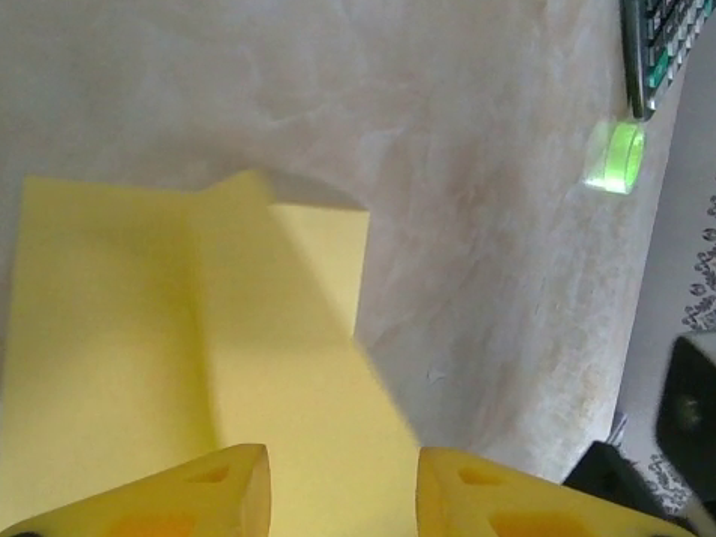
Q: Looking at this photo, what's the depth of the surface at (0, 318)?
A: About 91 mm
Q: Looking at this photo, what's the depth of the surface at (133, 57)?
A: About 100 mm
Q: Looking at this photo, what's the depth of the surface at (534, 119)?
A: About 259 mm
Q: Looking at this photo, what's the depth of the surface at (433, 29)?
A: About 176 mm
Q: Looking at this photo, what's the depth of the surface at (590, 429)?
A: About 535 mm
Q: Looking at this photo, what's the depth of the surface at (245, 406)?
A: About 143 mm
